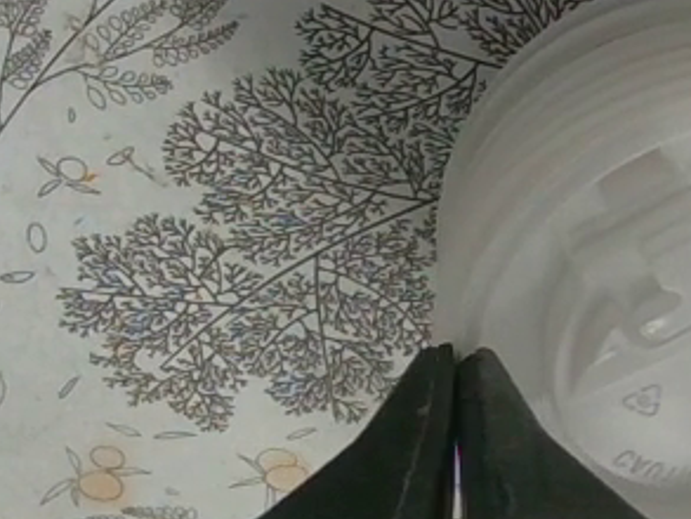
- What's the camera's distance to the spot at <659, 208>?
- Judging by eye, the spot at <659, 208> is 5.7 inches from the camera.
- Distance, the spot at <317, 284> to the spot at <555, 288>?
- The segment joining the spot at <317, 284> and the spot at <555, 288> has a length of 3.0 inches.
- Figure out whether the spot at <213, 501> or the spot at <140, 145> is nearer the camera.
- Of the two, the spot at <140, 145> and the spot at <213, 501>, the one nearest the camera is the spot at <140, 145>.
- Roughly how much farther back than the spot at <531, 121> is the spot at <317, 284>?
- The extra depth of the spot at <317, 284> over the spot at <531, 121> is 2.7 inches.
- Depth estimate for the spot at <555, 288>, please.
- Looking through the camera, the spot at <555, 288> is about 6.0 inches away.
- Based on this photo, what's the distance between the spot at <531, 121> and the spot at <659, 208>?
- A string stretched from the spot at <531, 121> to the spot at <659, 208> would measure 0.9 inches.
